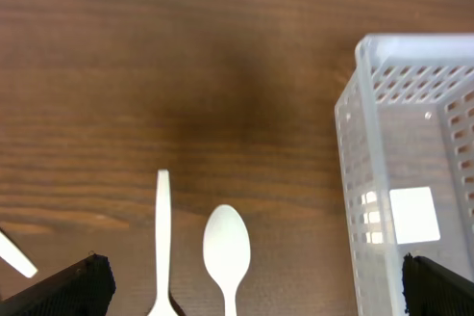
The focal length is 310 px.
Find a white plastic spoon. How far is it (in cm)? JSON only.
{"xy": [225, 239], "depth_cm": 25.3}
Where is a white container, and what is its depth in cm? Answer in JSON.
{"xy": [447, 118], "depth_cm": 29.2}
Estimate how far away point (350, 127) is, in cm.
26.1
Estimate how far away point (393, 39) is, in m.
0.203
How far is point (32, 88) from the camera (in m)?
0.276
